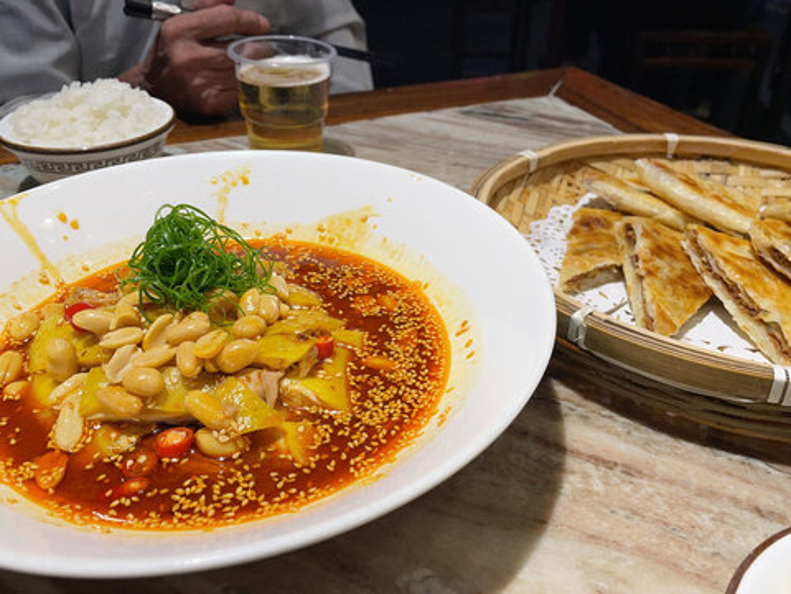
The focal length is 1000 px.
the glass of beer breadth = 3 inches
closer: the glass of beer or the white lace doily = the white lace doily
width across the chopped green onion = 3 inches
